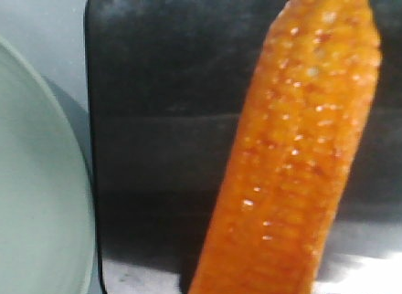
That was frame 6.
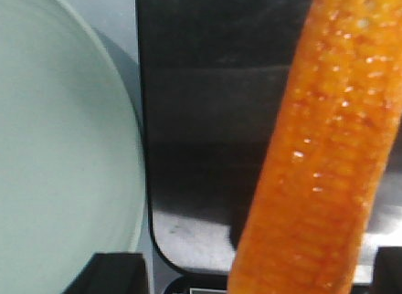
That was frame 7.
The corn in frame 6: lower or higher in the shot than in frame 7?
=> lower
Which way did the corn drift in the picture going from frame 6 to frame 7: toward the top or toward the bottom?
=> toward the top
